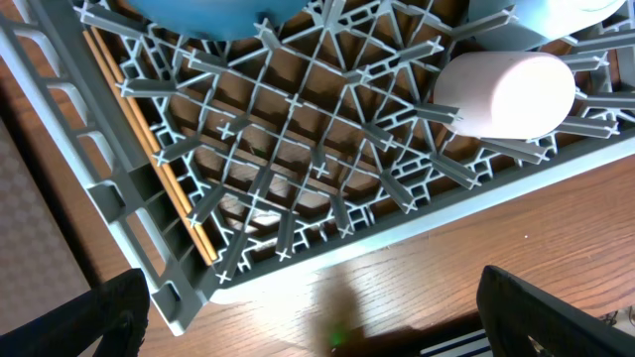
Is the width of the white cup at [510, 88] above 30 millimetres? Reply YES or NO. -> YES
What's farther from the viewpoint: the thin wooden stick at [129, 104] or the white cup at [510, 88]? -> thin wooden stick
